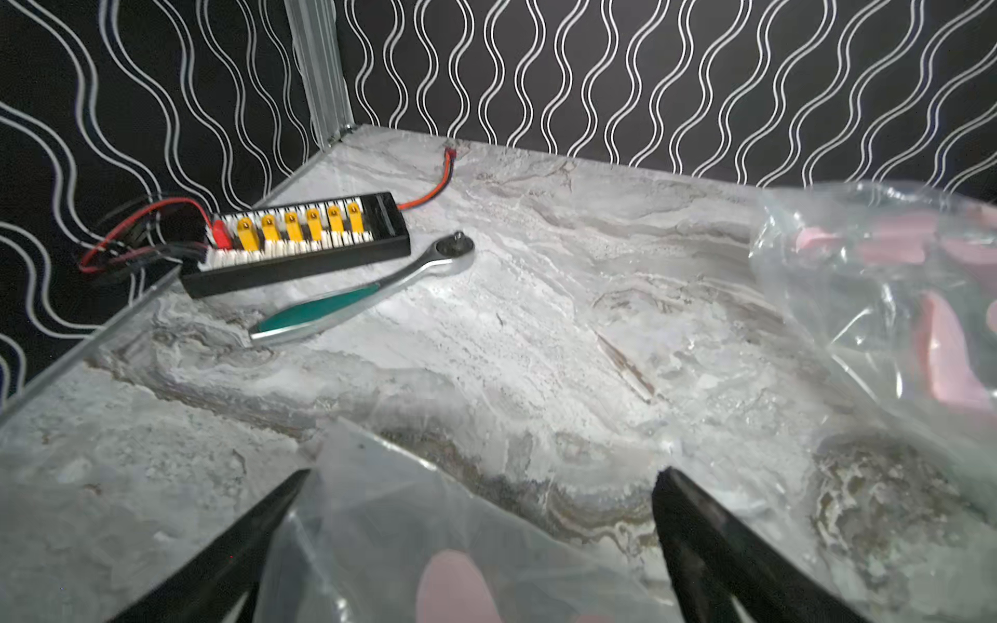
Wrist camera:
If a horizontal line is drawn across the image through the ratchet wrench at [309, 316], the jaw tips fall below it.
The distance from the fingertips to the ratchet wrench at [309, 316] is 0.153 metres.
